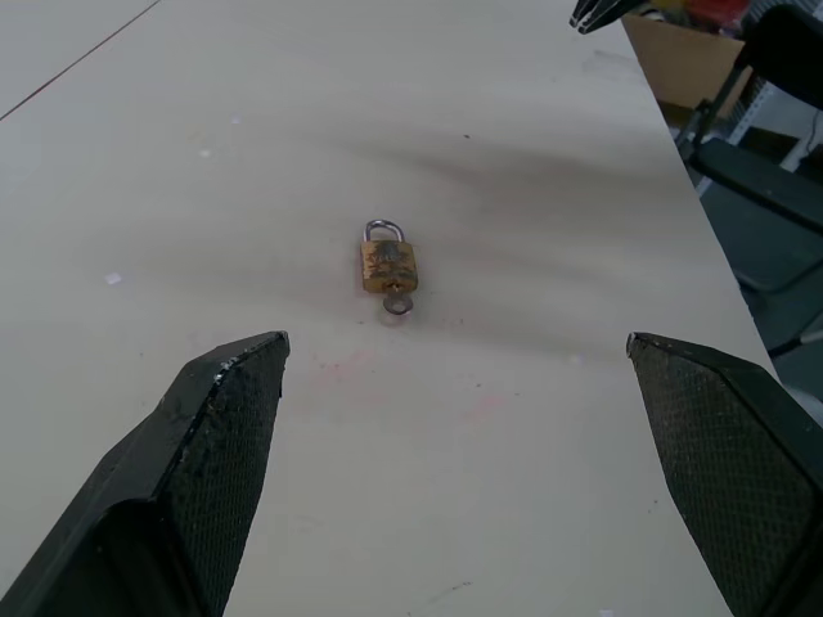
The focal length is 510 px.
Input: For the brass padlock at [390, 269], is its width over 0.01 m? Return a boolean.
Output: true
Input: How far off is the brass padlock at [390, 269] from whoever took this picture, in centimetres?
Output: 20.2
